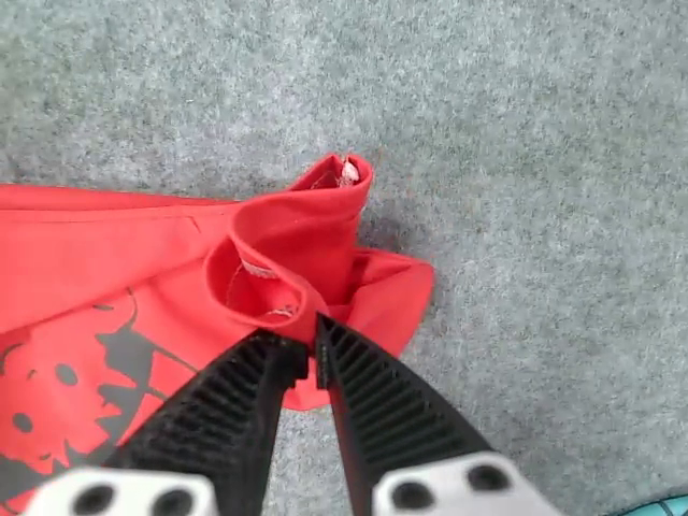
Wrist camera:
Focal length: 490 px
(1) Which one is closer to the lens, the spot at pixel [475, 417] or the spot at pixel [423, 428], in this image?
Solution: spot at pixel [423, 428]
(2) Is distance camera to the spot at pixel [625, 72] smaller than 120 millimeters?
Solution: No
(3) Distance of the spot at pixel [344, 83] from the lens (millimeters)? Leave out the unit.
Solution: 202
(4) I want to know how far the spot at pixel [519, 191] is from the spot at pixel [344, 83]. (in millimeters) Leave out the unit.
Solution: 90
(5) depth from camera for the spot at pixel [519, 191]
(in millimeters) Leave out the unit.
Solution: 215
(6) What is the depth value of the spot at pixel [45, 466] (millimeters)? Leave out the unit.
Solution: 214
(7) What's the 3D distance the spot at pixel [475, 417] to the spot at pixel [625, 72] (millimeters)? Leave out the unit.
Solution: 169
